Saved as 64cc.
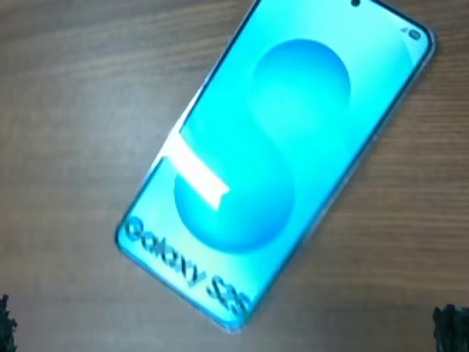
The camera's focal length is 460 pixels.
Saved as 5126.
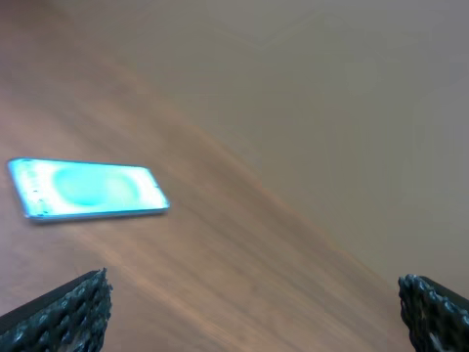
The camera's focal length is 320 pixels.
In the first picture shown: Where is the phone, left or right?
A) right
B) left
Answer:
A) right
